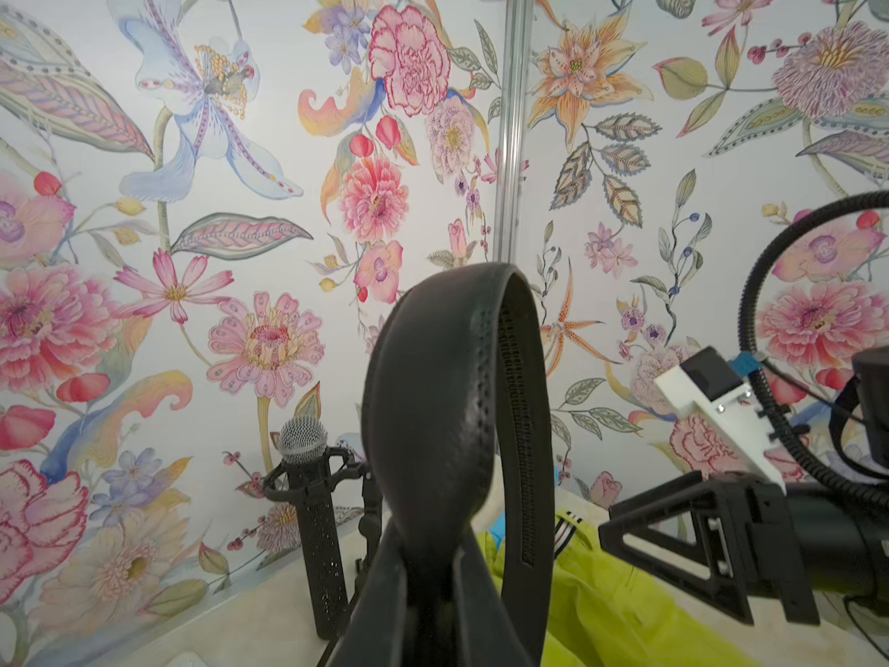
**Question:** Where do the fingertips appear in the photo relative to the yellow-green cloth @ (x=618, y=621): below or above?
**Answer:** above

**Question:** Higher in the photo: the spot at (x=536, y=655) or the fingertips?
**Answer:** the fingertips

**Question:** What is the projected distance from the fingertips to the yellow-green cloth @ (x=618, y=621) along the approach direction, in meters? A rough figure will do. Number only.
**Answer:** 0.12

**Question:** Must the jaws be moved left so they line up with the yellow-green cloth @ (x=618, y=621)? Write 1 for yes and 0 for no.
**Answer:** 0

